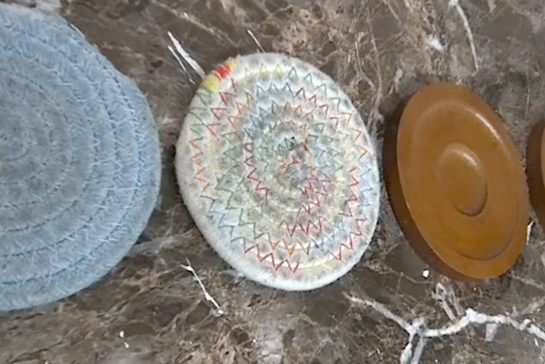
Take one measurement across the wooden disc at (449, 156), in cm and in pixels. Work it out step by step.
Physical span ≈ 10.6 cm
Opposite edges: (433, 85), (479, 279)
Apparent span = √((479 - 433)² + (279 - 85)²) = 199 px
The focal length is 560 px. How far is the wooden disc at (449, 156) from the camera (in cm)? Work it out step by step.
Depth = focal length × physical span / apparent span = 560 × 10.6 / 199 = 29.8 cm
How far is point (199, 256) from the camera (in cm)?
23.0
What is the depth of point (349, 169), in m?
0.28
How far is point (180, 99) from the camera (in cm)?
24.1
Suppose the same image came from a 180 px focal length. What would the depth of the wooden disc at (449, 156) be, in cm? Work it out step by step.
Depth = focal length × physical span / apparent span = 180 × 10.6 / 199 = 9.6 cm
